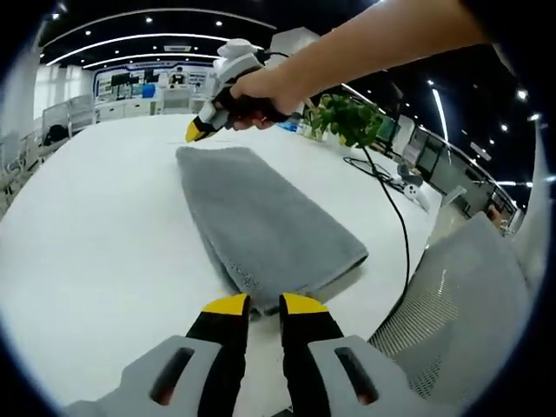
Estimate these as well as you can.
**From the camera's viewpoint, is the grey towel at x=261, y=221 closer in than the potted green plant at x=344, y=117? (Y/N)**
Y

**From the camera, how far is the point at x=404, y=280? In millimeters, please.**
216 mm or so.

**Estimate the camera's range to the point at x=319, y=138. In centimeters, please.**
91 cm.

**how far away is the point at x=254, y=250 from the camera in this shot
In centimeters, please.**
Roughly 19 cm.

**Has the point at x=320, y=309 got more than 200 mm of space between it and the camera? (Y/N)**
N

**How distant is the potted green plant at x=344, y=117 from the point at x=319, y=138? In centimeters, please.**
Roughly 22 cm.

